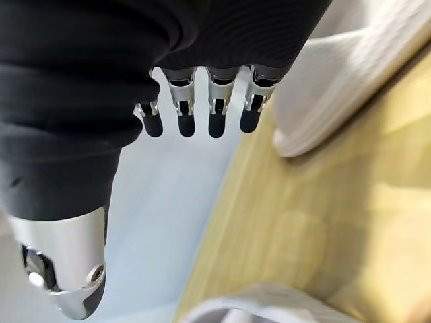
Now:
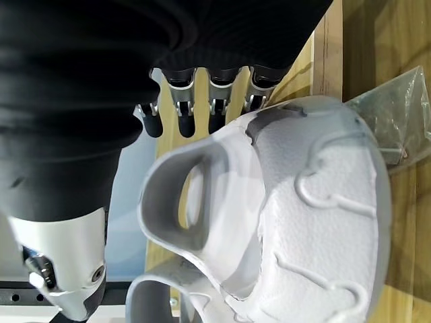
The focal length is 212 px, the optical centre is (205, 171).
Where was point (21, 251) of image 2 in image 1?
on the gripper
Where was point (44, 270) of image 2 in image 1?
on the gripper
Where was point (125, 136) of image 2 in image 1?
on the gripper
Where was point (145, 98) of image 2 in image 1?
on the gripper
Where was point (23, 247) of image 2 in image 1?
on the gripper
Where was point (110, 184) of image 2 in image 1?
on the gripper
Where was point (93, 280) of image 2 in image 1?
on the gripper
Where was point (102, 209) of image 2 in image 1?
on the gripper
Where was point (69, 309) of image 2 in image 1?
on the gripper
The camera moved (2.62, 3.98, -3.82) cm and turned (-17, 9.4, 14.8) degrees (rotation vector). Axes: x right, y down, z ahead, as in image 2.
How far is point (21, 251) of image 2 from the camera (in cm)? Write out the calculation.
Match in image 1: it moves with the camera, so can't triangulate
Depth ≈ 6.3 cm
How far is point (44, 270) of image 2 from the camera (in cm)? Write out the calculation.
Match in image 1: it moves with the camera, so can't triangulate
Depth ≈ 6.5 cm
